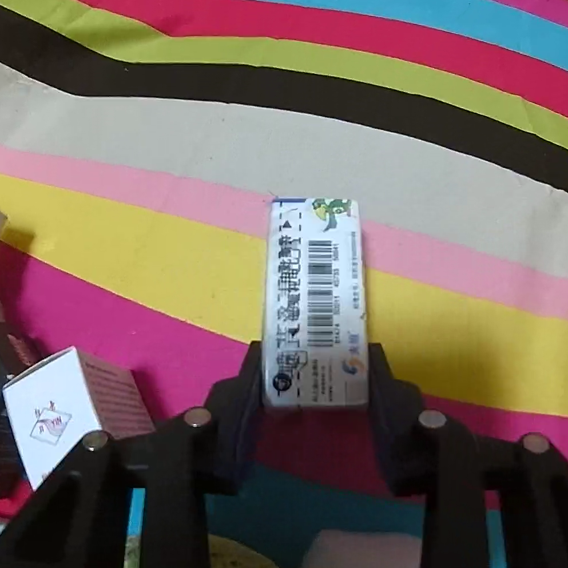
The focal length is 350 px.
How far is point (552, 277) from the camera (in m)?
0.141
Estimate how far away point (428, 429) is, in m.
0.073
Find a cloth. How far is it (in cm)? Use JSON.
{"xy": [484, 132], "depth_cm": 18.4}
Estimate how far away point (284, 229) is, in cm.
12.0
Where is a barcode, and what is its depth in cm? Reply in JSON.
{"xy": [315, 298], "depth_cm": 11.2}
